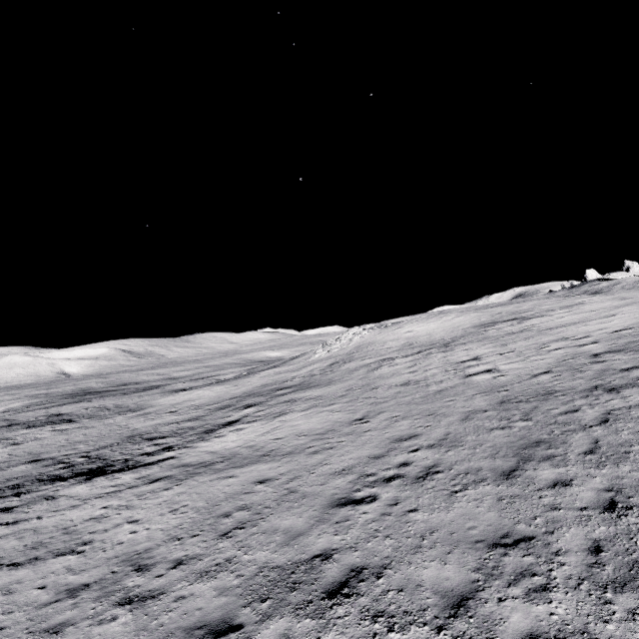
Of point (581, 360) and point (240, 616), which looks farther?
point (581, 360)

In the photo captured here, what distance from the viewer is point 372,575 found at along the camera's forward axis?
639 centimetres

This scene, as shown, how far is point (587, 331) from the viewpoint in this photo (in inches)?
764

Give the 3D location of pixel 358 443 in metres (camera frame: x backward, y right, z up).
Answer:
(-12.80, 1.58, -4.98)

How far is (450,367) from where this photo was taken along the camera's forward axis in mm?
19734

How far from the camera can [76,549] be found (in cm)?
981

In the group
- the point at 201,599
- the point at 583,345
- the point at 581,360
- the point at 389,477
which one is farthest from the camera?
the point at 583,345

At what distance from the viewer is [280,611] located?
6.11m

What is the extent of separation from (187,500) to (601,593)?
37.5ft

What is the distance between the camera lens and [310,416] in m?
17.9

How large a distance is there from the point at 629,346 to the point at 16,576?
80.7 ft

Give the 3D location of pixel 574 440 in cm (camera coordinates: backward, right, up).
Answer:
(-914, 730, -347)

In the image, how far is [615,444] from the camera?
8.48 meters

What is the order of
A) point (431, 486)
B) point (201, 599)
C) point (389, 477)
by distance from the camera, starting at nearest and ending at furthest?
point (201, 599)
point (431, 486)
point (389, 477)

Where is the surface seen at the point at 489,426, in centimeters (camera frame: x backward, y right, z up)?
(-1127, 601, -379)

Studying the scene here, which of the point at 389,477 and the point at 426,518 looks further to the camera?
the point at 389,477

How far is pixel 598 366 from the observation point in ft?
45.2

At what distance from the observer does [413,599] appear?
5.68 meters

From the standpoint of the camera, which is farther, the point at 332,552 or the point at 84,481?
the point at 84,481

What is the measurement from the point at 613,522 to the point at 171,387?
1974 inches

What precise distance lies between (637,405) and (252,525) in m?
12.3

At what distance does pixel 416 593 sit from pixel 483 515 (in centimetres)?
252

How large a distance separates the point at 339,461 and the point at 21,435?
106 ft
